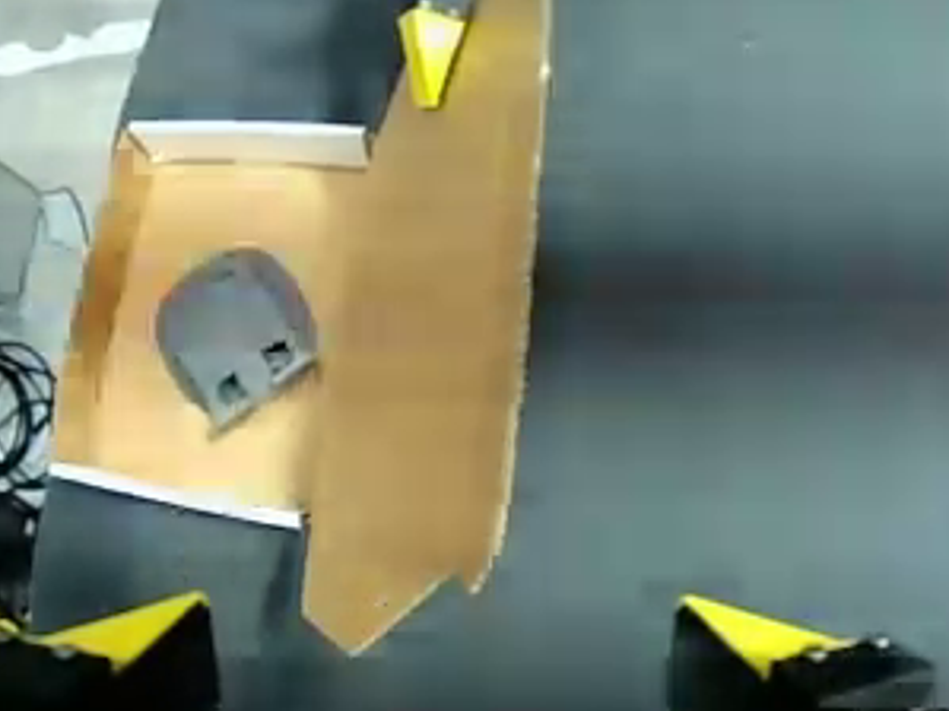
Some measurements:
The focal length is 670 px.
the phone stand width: 3 inches
